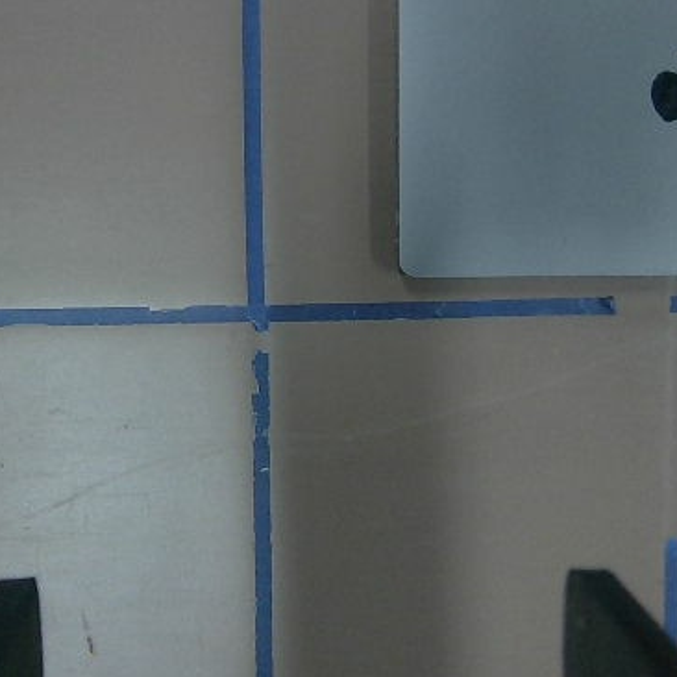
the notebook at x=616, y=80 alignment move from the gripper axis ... right 20 centimeters and up 13 centimeters
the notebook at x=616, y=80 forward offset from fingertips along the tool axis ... 34 centimeters
